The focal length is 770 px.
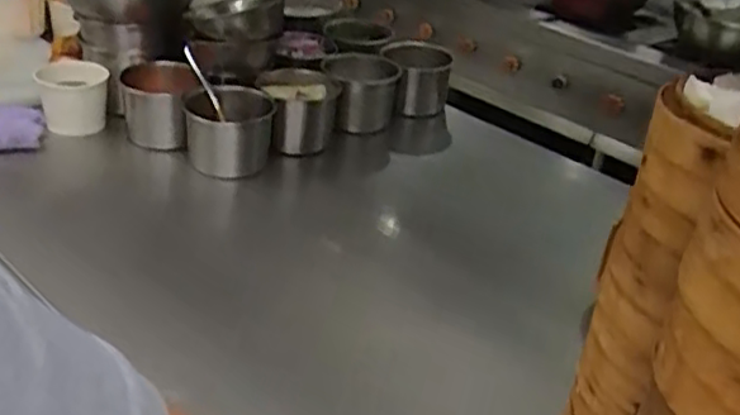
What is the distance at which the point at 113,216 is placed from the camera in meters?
0.979

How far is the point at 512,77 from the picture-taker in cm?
204.0

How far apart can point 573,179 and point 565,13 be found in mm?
1046

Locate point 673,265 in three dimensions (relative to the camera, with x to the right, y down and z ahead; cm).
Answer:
(18.7, 3.6, 47.2)

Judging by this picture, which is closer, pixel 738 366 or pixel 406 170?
pixel 738 366

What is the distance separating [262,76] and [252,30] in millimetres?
64

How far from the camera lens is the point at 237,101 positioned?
3.402 ft

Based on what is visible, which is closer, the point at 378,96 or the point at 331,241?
the point at 331,241

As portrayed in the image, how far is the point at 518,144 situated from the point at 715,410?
0.836 metres

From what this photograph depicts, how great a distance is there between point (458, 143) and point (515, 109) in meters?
0.947

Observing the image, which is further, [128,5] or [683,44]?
[683,44]

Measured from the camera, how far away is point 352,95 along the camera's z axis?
110.8 cm

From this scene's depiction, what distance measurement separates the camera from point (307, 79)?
3.553 ft

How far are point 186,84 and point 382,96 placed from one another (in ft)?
0.895

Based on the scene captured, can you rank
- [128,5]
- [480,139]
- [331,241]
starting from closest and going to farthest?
[331,241] < [128,5] < [480,139]

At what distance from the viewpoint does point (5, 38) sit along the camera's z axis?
1283 millimetres

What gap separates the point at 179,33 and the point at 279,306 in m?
0.418

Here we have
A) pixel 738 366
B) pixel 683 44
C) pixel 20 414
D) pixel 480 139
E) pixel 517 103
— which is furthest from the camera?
pixel 517 103

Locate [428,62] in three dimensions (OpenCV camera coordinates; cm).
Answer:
(8.9, -21.9, 115.4)

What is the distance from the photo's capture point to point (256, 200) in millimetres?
993

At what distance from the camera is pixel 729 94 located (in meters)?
0.452

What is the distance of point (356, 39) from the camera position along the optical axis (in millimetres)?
1239

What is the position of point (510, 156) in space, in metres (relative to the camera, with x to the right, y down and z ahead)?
(0.218, -0.080, 1.191)
